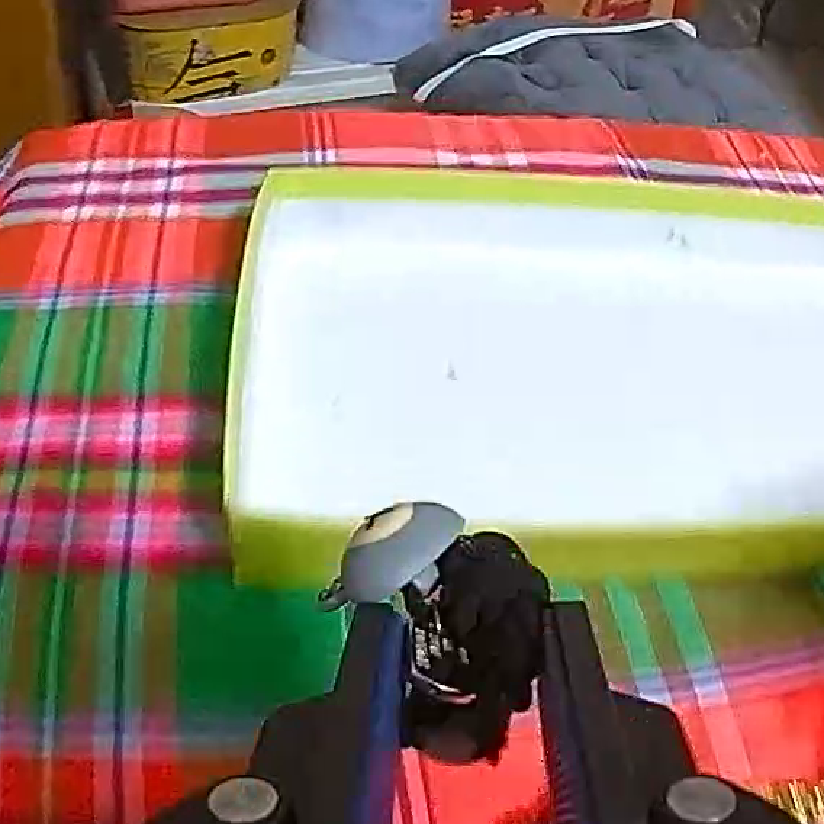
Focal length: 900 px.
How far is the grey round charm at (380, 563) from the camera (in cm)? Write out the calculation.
True size ≈ 1.9 cm
Edge pixels: (348, 603), (432, 502)
Size in pixels = √((432 - 348)² + (603 - 502)²) = 131 px
Distance from the camera = focal length · true size / size in pixels = 900 · 1.9 / 131 = 13.1 cm
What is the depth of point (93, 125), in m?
0.37
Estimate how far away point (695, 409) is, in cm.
29.5
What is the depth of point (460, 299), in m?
0.31
